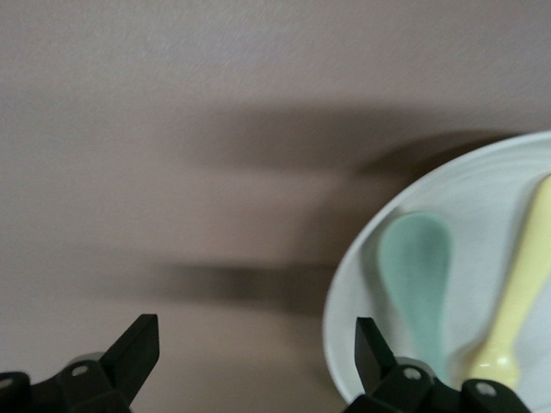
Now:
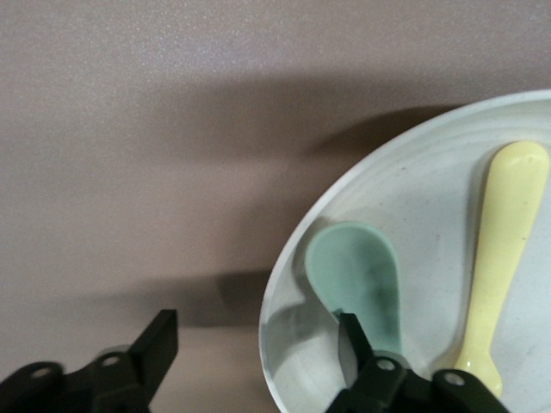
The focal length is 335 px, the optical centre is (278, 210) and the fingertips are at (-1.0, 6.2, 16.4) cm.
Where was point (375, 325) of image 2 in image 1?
[426, 312]
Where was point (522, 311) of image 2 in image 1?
[545, 314]
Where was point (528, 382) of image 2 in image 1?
[541, 380]
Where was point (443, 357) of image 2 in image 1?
[470, 346]
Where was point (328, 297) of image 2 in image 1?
[392, 283]
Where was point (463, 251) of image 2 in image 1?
[503, 255]
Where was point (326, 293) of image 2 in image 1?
[391, 279]
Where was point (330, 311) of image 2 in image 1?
[392, 295]
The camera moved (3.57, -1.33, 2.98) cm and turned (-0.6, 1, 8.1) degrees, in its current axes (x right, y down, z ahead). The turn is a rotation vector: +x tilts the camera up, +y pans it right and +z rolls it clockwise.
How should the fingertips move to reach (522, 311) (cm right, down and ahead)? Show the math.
Same point in image 1: (545, 314)
Lens distortion: small
Corrected for the turn = (545, 314) rotated by (0.6, -1, -8.1) degrees = (546, 271)
Shift in y = 271 - 311 = -40 px
Pixels from centre = 271 - 210 = 61 px
Depth = (focal length * move down - pixels from centre * move ahead) / shift = (335 * (-1.33) - 61 * 2.98) / (-40) = (-445.55 - 181.78) / (-40) = -627.33 / (-40) = 15.7 cm
Right of the camera ~ 11.6 cm
Down from the camera ~ 4.8 cm
Offset = (right, down, depth) - fingertips = (11.6, 4.8, 15.7) - (-1.0, 6.2, 16.4) = (12.6, -1.4, -0.7) cm
Is that point where the fingertips would close? no
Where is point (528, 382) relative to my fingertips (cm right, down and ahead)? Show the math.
Same point in image 1: (541, 380)
Lens distortion: small
Corrected for the turn = (541, 380) rotated by (0.6, -1, -8.1) degrees = (551, 336)
Shift in y = 336 - 382 = -46 px
Pixels from centre = 336 - 210 = 126 px
Depth = (focal length * move down - pixels from centre * move ahead) / shift = (335 * (-1.33) - 126 * 2.98) / (-46) = (-445.55 - 375.48) / (-46) = -821.03 / (-46) = 17.8 cm
Right of the camera ~ 13.4 cm
Down from the camera ~ 9.3 cm
Offset = (right, down, depth) - fingertips = (13.4, 9.3, 17.8) - (-1.0, 6.2, 16.4) = (14.4, 3.1, 1.4) cm
Is that point where the fingertips would close? no
